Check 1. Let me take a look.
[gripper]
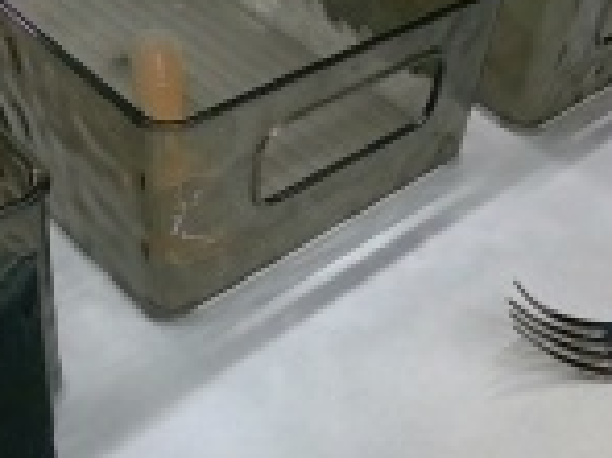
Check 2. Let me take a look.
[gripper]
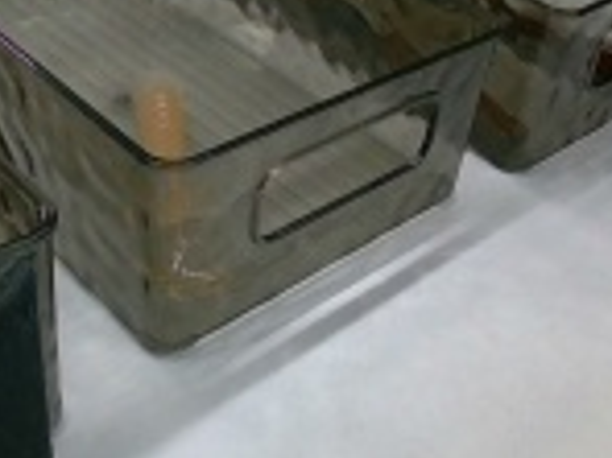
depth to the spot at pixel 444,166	34.5 cm.
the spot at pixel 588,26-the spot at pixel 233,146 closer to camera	The spot at pixel 233,146.
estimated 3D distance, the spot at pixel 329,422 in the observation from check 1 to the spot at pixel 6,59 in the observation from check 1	14.8 cm.
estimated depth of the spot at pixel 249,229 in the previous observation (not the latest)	27.9 cm.
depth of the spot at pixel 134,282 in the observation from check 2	27.1 cm.
